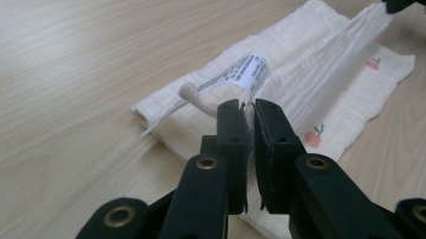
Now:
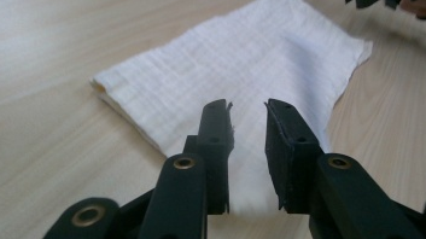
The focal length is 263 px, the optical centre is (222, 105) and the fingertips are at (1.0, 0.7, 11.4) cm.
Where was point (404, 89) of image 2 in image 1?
out of view
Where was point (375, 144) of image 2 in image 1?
out of view
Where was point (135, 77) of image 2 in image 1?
[174, 105]
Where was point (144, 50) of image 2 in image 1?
[181, 74]
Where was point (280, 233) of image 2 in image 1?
out of view
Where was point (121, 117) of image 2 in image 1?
[162, 146]
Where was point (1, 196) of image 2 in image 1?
[52, 233]
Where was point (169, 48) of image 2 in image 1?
[206, 72]
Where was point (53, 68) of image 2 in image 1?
[96, 96]
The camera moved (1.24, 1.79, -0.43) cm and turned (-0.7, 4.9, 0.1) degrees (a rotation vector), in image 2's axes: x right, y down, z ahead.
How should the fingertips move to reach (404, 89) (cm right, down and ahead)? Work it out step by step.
Same point in image 1: out of view, so can't triangulate
Estimated depth ~ 28.7 cm
Right of the camera ~ 20.2 cm
Down from the camera ~ -1.7 cm
Offset = (right, down, depth) - fingertips = (20.2, -1.7, 28.7) - (1.0, 0.7, 11.4) = (19.2, -2.4, 17.3) cm
Between the fingers? no
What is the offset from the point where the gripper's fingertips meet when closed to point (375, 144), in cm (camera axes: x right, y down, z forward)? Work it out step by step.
Same point in image 1: out of view, so can't triangulate
Estimated depth ~ 21.8 cm
Right of the camera ~ 12.9 cm
Down from the camera ~ 3.3 cm
Offset = (right, down, depth) - fingertips = (12.9, 3.3, 21.8) - (1.0, 0.7, 11.4) = (11.9, 2.6, 10.4) cm
Between the fingers? no
